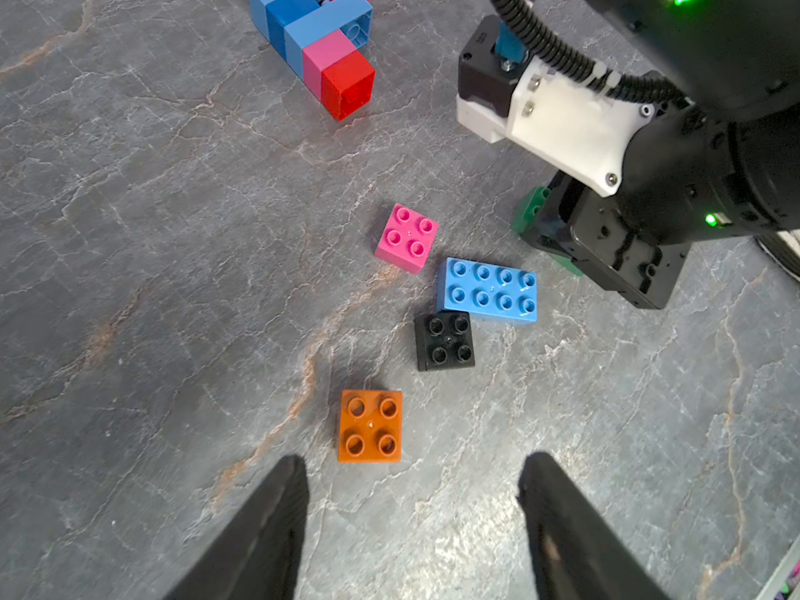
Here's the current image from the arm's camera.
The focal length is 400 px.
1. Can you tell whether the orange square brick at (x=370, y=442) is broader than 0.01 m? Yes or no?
Yes
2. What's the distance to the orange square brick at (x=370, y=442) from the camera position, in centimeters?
19.9
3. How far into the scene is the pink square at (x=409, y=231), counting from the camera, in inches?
10.1
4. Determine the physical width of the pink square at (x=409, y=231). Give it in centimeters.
3.2
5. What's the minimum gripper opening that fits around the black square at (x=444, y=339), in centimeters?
3.5
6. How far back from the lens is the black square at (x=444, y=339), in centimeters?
24.3
